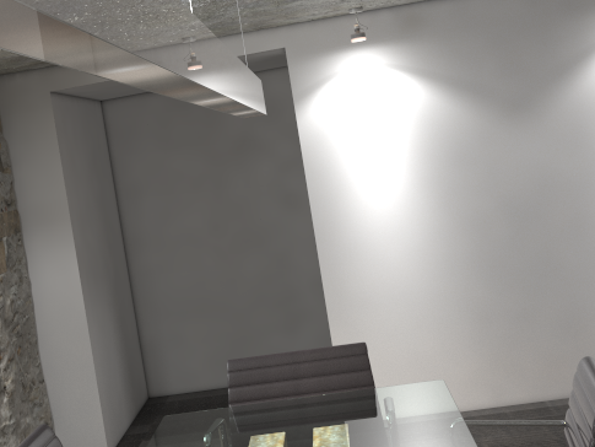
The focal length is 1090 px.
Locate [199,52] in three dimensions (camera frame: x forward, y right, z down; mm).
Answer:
(1641, -149, -260)

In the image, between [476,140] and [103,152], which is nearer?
[476,140]

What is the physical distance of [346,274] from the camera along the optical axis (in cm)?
582

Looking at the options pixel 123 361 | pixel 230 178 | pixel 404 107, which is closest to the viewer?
pixel 404 107

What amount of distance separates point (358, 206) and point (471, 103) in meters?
0.79

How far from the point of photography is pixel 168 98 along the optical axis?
713cm

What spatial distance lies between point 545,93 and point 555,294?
40.7 inches

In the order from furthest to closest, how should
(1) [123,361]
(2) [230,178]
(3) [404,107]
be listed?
(2) [230,178] > (1) [123,361] > (3) [404,107]

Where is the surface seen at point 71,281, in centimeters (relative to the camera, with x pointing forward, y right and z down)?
(585, -123, 32)

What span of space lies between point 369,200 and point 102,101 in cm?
226

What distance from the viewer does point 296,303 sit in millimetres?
7211

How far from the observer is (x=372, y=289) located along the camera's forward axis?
582cm

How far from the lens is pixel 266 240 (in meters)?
7.18

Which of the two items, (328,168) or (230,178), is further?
(230,178)

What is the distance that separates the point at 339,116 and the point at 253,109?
2.89 m

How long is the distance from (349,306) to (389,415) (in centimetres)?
265

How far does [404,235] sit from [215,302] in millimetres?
1863

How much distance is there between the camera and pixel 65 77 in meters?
5.77

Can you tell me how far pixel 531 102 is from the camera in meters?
5.73

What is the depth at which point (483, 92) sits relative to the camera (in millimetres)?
5729

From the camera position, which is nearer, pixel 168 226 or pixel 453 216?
pixel 453 216

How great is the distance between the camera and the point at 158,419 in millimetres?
6634

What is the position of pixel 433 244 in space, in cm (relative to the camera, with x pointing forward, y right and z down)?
(580, 71, 11)
